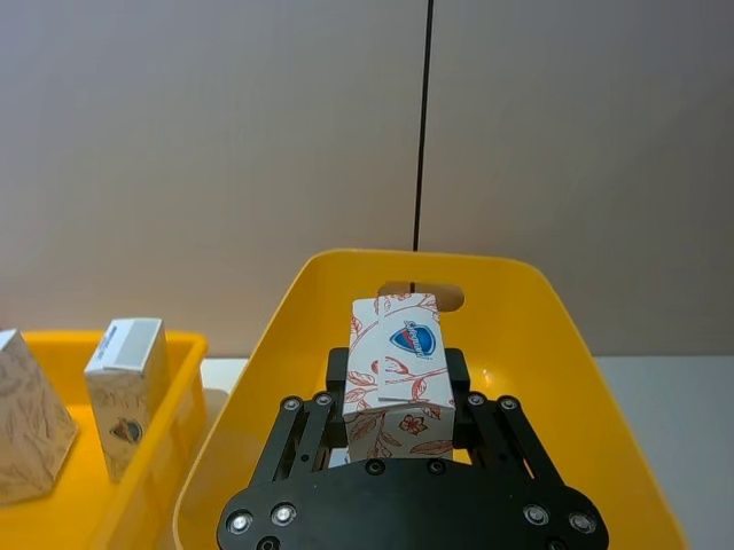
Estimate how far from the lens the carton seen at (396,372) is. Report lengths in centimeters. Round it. 15 cm
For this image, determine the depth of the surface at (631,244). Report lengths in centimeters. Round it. 41 cm
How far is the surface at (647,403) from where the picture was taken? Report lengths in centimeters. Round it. 41 cm
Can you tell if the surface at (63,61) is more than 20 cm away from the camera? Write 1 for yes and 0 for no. 1
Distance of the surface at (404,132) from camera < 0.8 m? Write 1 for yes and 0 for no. 1
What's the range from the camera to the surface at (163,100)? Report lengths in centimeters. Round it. 35 cm
